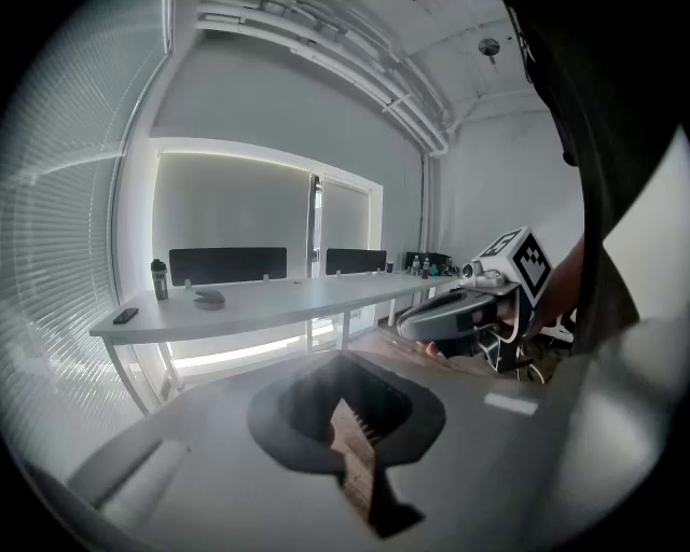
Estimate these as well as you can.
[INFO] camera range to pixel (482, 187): 2.2m
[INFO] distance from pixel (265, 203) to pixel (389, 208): 1.6m
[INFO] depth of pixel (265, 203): 1.3m
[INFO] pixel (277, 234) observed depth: 1.4m
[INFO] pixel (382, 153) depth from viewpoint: 1.9m
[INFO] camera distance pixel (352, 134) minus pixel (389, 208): -0.5m
